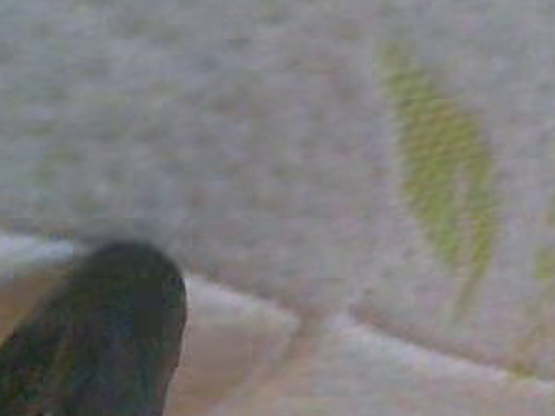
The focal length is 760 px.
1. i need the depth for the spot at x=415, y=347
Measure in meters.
0.131 meters or so.
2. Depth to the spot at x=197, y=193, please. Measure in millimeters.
Around 97 millimeters.
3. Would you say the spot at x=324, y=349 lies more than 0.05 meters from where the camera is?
Yes.
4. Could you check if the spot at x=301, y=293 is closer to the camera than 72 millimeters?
No.
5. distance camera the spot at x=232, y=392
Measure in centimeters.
Approximately 12.6 centimeters.
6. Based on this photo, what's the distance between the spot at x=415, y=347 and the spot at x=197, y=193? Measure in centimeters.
I'd say 5.5 centimeters.
